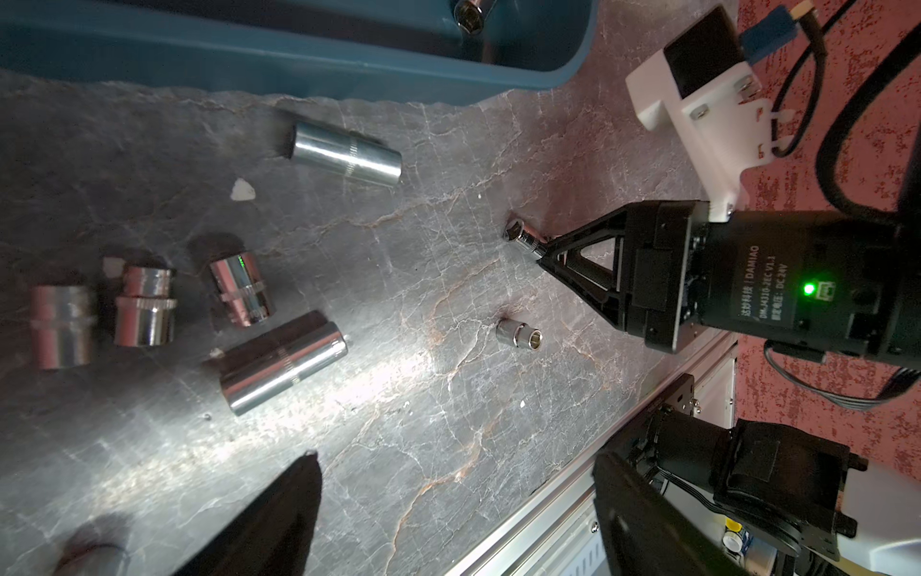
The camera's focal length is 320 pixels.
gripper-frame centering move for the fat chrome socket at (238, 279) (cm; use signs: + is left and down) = (8.3, -3.5)
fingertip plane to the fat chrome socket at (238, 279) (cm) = 4.9
